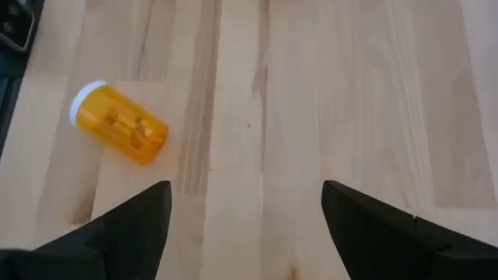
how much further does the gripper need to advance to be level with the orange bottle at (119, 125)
130mm
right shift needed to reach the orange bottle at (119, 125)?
no
